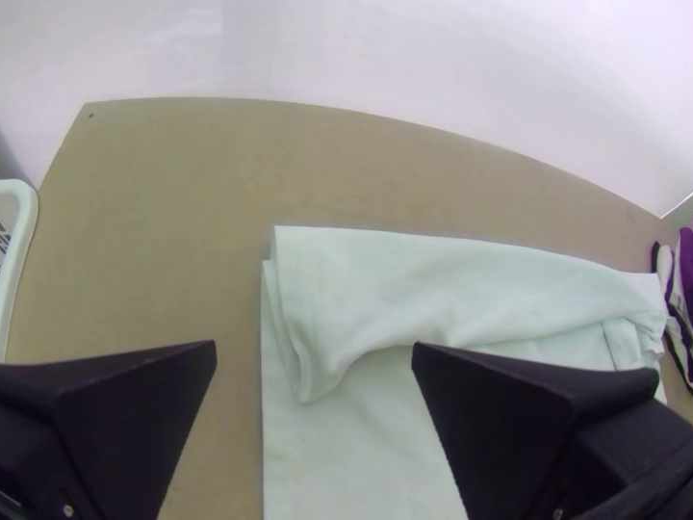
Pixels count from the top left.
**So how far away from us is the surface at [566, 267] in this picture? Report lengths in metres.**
Close to 0.317 metres.

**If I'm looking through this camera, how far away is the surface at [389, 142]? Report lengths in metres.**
The camera is 0.348 metres from the surface at [389, 142].

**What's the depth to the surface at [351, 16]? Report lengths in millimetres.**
Somewhere near 364 millimetres.

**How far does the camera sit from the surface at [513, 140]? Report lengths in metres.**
That's 0.493 metres.

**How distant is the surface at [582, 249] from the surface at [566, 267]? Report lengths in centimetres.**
Around 9.8 centimetres, point to point.

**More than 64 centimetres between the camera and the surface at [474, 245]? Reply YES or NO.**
NO

